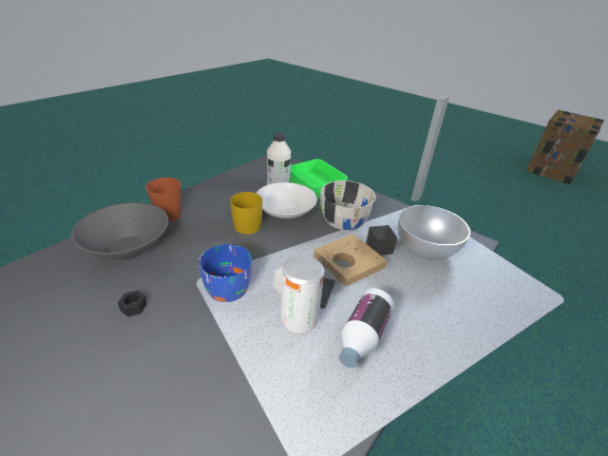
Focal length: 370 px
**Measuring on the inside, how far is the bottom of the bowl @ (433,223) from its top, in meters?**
0.072

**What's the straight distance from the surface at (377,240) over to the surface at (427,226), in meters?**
0.160

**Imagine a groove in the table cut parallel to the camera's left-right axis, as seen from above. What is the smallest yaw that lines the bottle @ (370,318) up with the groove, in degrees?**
62

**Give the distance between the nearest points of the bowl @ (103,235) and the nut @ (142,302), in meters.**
0.076

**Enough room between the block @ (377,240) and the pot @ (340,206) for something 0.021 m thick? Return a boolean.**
true

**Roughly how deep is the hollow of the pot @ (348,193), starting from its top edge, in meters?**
0.067

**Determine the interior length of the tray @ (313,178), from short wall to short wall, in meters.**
0.132

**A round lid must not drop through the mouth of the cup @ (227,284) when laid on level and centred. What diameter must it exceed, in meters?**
0.090

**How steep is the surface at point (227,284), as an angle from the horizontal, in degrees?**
88

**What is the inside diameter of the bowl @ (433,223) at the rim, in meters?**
0.144

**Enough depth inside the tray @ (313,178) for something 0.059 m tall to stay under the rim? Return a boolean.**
false

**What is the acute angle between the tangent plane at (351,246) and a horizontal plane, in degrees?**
1

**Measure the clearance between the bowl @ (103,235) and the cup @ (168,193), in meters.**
0.015

